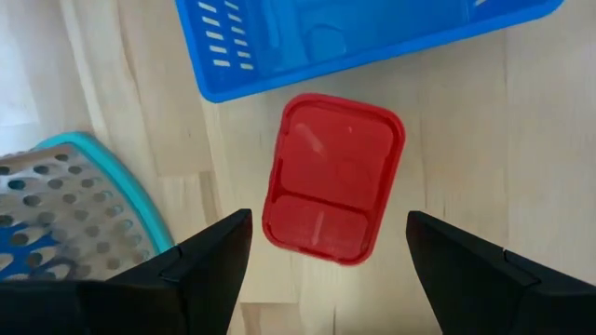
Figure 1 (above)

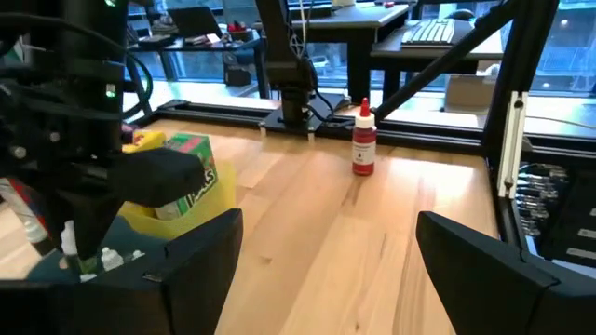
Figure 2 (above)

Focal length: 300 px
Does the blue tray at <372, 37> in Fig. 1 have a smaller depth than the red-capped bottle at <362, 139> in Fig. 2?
Yes.
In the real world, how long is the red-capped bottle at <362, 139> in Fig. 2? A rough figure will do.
Approx. 5 inches.
